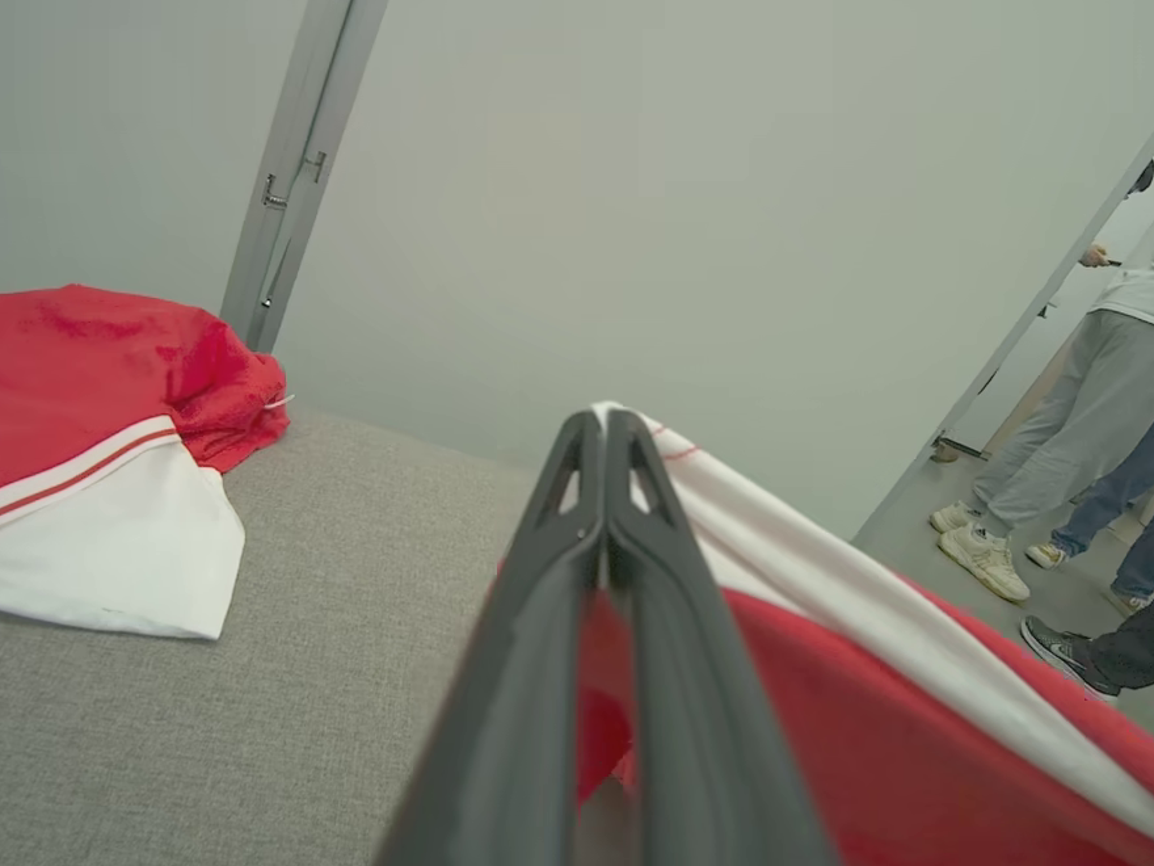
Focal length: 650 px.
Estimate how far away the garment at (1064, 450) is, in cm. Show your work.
True span ~ 61.6 cm
Edges: (1013, 527), (1150, 325)
Apparent span = sqrt((1150 - 1013)**2 + (527 - 325)**2) = 244 px
Depth = focal length * true span / apparent span = 650 * 61.6 / 244 = 164.1 cm
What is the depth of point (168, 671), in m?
0.27
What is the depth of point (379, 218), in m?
0.71
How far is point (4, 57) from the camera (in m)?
0.57
